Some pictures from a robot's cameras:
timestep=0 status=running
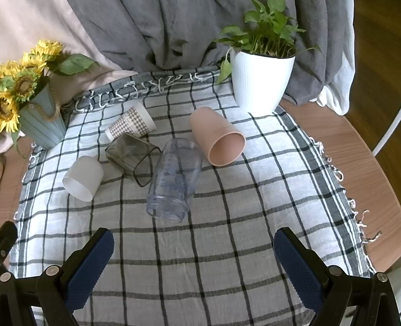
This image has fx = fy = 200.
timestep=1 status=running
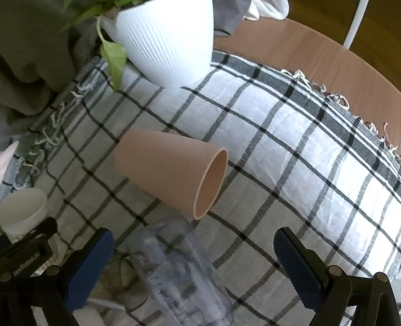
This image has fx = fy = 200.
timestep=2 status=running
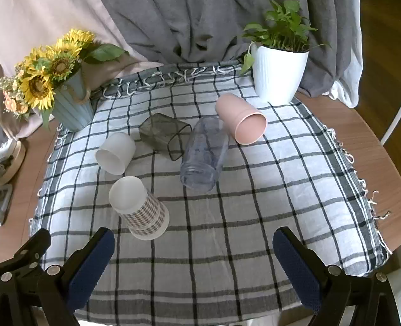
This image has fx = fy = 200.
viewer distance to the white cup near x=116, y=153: 329 mm
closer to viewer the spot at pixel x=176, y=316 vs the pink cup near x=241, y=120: the spot at pixel x=176, y=316
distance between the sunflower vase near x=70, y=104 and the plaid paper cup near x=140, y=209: 379 mm
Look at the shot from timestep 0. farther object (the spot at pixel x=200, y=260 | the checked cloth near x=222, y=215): the checked cloth near x=222, y=215
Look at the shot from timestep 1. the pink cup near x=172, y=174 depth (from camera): 169 mm
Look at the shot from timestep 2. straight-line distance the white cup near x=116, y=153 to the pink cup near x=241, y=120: 233 mm
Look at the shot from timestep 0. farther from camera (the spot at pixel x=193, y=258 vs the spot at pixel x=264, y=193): the spot at pixel x=264, y=193
